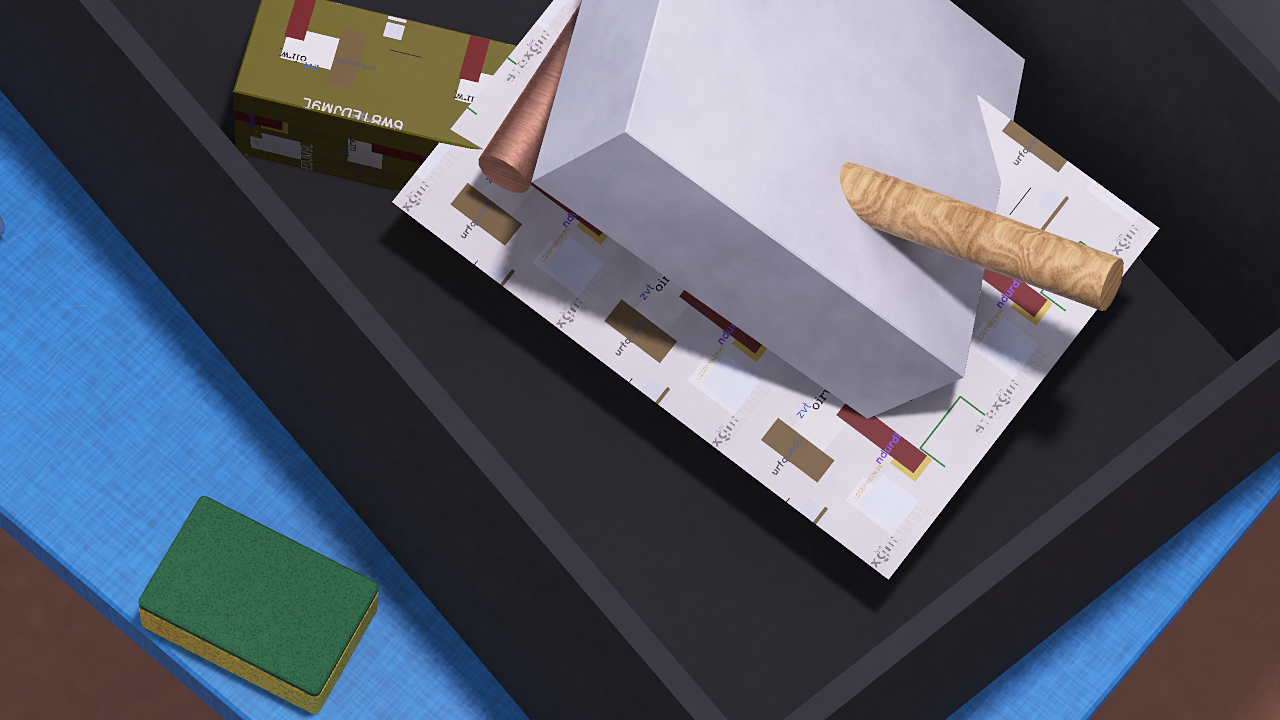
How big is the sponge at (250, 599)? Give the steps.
Real span ≈ 9.8 cm
Endpoints: (165, 556), (352, 652)
Span in pixels = √((352 - 165)² + (652 - 556)²) = 210 px
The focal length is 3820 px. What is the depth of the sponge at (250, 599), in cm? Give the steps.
Distance from the camera = focal length · real span / span in pixels = 3820 · 9.8 / 210 = 178.3 cm
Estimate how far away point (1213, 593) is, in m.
2.701
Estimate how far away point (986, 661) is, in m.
1.750
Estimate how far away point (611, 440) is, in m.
1.843
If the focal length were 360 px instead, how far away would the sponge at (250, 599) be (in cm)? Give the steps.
Distance from the camera = focal length · real span / span in pixels = 360 · 9.8 / 210 = 16.8 cm
